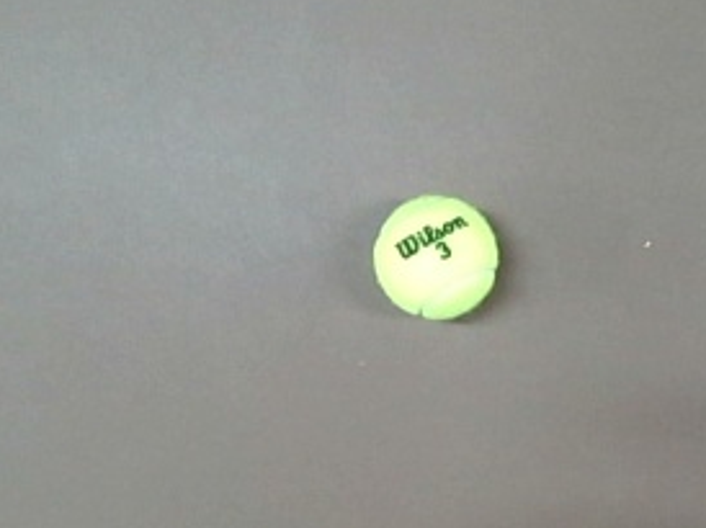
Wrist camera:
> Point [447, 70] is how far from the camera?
Roughly 59.4cm from the viewpoint.
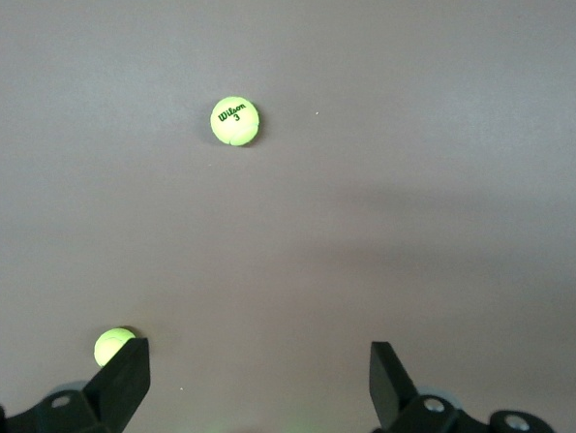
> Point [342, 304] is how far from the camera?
Roughly 63.3cm from the viewpoint.
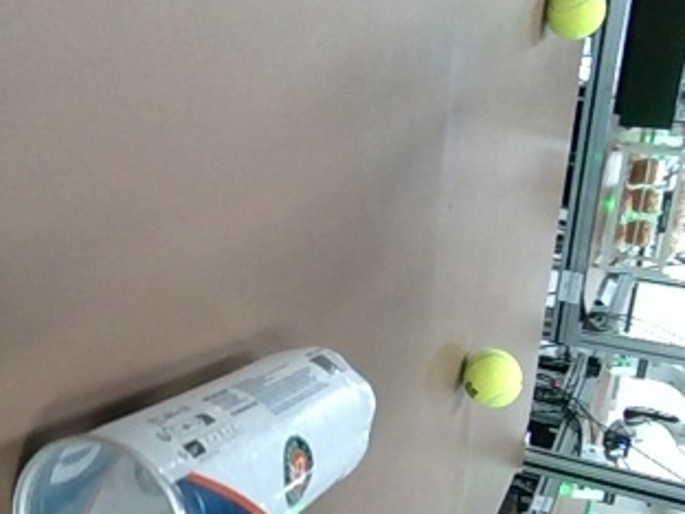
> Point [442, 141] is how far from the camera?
Roughly 76.2cm from the viewpoint.
